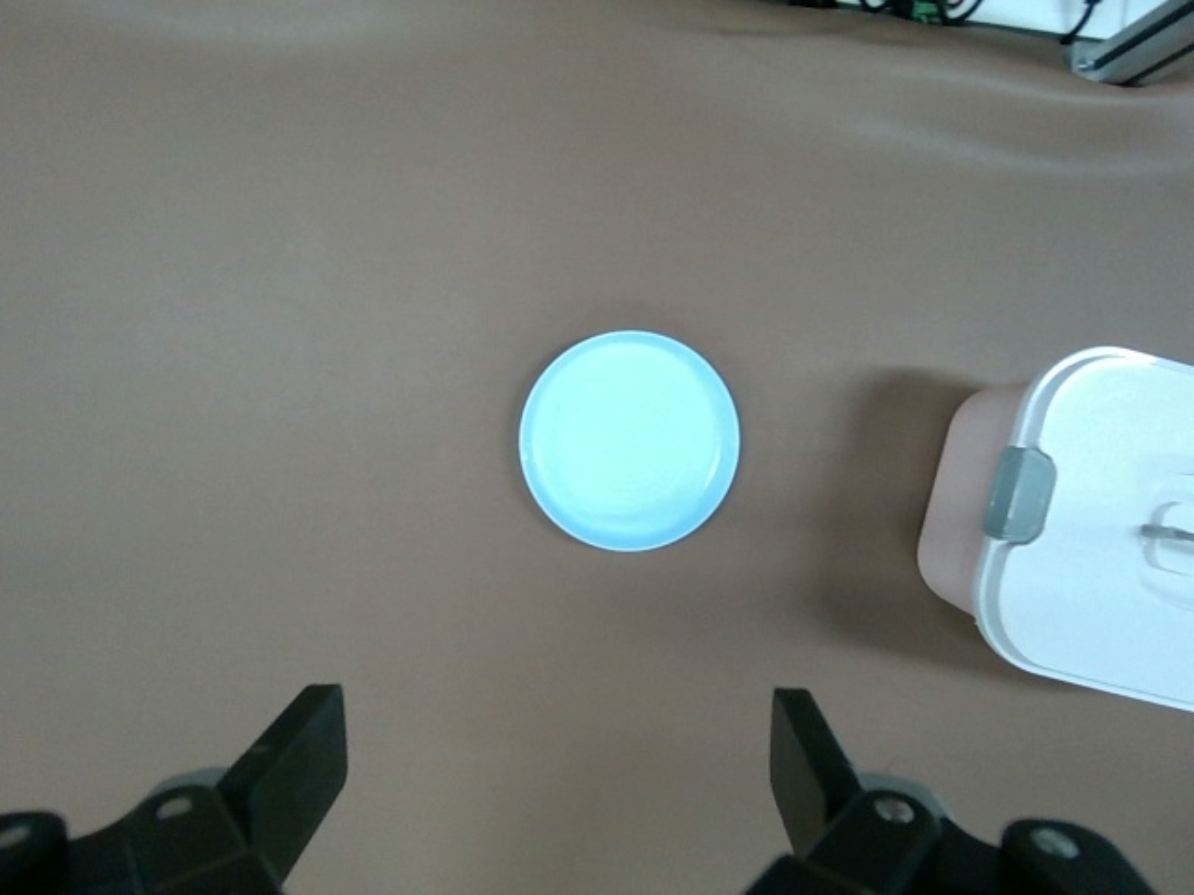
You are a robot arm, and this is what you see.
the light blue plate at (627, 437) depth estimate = 625 mm
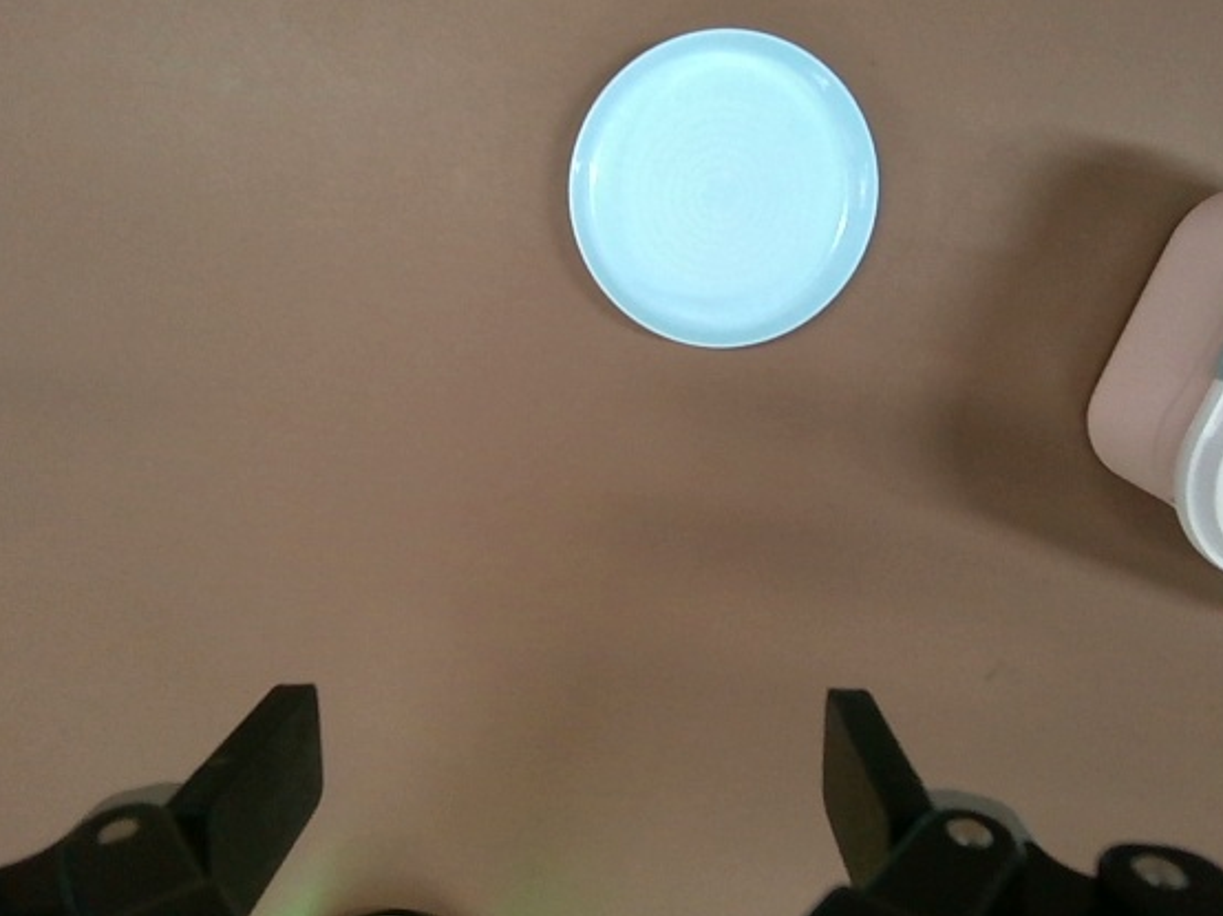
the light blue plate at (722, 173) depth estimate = 524 mm
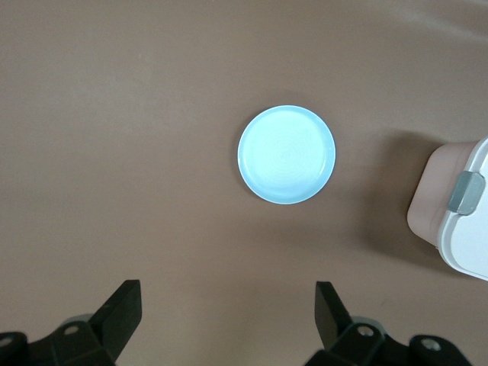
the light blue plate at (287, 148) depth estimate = 571 mm
